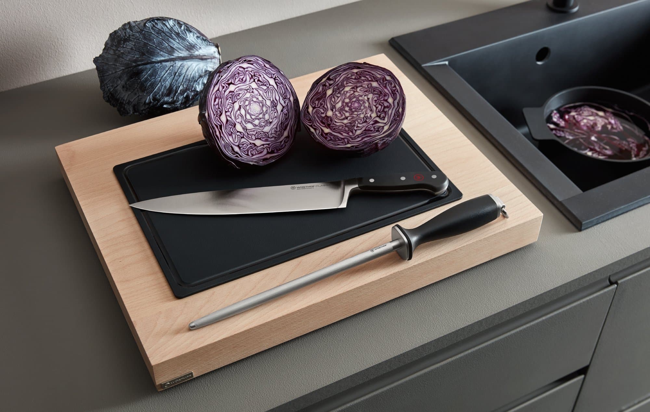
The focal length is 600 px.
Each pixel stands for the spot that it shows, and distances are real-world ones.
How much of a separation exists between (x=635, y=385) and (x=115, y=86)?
1040 mm

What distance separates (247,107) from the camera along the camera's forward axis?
787 millimetres

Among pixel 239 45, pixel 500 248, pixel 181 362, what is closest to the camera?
pixel 181 362

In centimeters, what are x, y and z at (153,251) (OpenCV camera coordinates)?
(-21, 6, 73)

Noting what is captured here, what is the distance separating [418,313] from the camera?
0.72m

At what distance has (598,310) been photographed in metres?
0.87

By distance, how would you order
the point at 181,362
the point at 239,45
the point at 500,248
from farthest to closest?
the point at 239,45 > the point at 500,248 > the point at 181,362

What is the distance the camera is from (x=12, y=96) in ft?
3.48

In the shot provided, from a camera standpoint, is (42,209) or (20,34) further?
(20,34)

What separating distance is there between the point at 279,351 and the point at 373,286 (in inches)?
5.1

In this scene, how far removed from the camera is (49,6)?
102 cm

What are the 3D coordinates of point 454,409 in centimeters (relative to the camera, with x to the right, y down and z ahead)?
(18, 29, 86)

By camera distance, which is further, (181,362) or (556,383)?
(556,383)

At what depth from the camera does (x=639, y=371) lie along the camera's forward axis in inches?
42.6

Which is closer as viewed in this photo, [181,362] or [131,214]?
[181,362]

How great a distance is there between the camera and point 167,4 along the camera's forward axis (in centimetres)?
112

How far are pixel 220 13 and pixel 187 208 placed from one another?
548 millimetres

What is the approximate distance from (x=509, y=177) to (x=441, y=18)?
0.48 metres

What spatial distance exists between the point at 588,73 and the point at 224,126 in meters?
0.85

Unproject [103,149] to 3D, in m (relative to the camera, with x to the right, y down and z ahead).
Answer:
(-0.32, -0.08, 0.87)

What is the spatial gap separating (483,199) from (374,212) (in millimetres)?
136

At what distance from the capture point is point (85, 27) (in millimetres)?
1070

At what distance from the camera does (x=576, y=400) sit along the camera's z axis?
1036 mm
